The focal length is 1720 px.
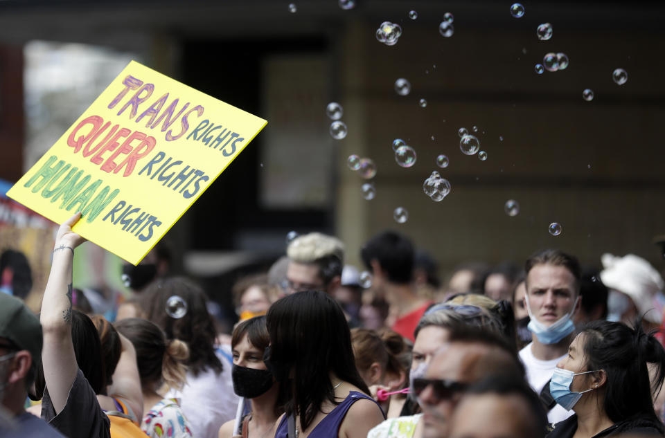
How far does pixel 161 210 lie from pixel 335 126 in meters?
4.53

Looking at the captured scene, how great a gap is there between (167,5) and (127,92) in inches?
476

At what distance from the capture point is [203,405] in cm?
798

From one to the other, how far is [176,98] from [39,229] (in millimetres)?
7284

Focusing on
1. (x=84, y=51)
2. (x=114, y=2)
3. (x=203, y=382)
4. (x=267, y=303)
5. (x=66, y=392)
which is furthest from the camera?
(x=84, y=51)

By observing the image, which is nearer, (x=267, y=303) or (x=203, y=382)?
(x=203, y=382)

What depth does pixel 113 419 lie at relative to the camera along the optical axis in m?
6.22

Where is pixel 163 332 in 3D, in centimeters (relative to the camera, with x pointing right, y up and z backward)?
(-78, -53, -797)

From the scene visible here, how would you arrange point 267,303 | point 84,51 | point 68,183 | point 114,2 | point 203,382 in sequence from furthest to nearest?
point 84,51 > point 114,2 > point 267,303 > point 203,382 > point 68,183

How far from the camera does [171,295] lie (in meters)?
8.78

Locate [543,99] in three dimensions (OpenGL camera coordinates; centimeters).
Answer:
(244, 138, -1997)

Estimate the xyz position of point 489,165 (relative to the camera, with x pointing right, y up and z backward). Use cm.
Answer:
(183, 63, -2009)

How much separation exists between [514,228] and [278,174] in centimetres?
389

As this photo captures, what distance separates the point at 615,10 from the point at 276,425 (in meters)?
13.0

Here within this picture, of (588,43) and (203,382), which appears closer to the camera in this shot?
(203,382)

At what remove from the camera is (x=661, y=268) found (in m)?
19.3

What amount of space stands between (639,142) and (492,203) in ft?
6.29

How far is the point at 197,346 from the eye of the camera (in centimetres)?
855

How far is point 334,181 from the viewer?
19.6 meters

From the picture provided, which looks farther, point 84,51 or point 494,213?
point 84,51

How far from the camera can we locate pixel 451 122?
1973 cm

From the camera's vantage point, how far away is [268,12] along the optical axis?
63.0 feet

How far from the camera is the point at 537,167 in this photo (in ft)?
65.6
